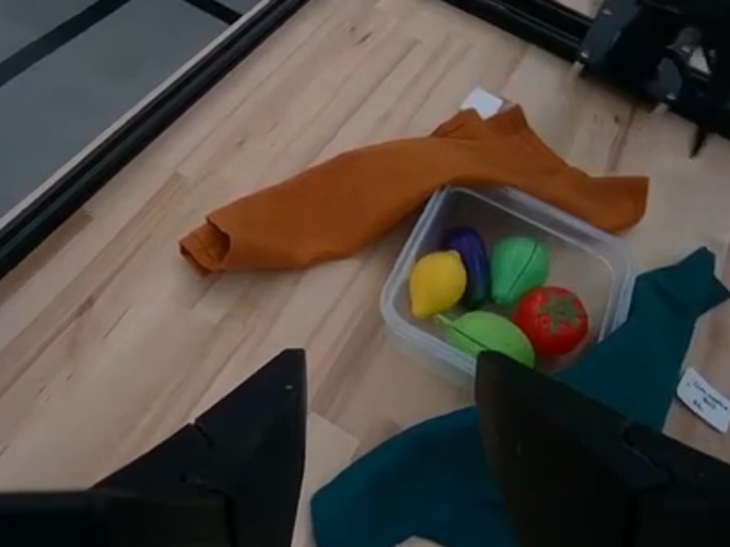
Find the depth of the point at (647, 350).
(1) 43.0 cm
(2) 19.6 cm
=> 1
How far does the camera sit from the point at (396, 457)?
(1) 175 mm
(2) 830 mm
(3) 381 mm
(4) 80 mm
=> 3
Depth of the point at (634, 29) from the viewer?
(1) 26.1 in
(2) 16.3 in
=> 1
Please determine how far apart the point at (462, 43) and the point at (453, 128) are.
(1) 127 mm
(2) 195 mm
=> 2
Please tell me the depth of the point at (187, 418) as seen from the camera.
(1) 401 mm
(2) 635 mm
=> 1
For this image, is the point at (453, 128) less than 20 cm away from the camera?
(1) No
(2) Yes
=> 1
